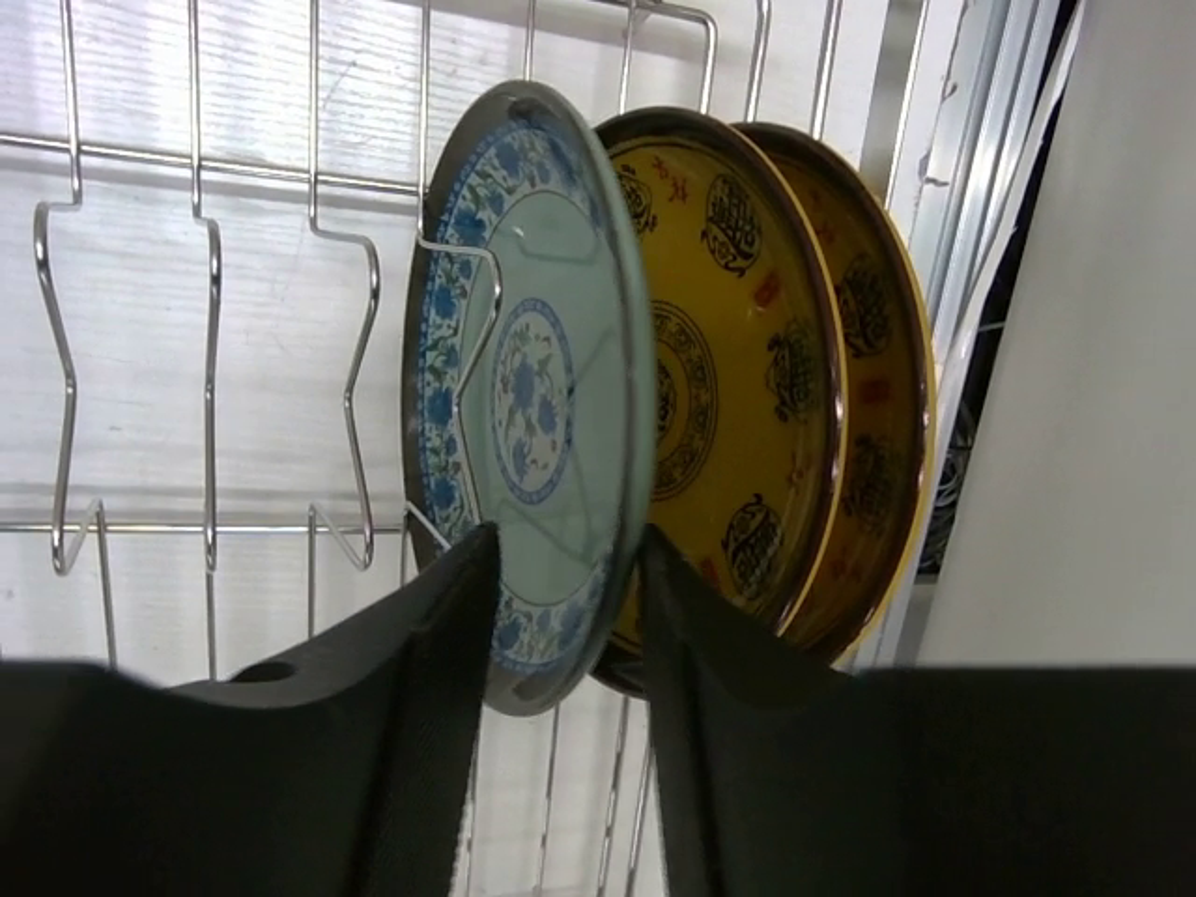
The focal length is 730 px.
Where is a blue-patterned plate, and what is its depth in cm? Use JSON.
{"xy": [557, 402], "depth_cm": 16.9}
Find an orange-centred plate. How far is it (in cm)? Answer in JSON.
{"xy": [890, 384], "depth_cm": 14.7}
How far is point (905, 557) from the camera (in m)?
0.143
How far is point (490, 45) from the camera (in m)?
0.233
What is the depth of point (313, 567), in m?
0.266
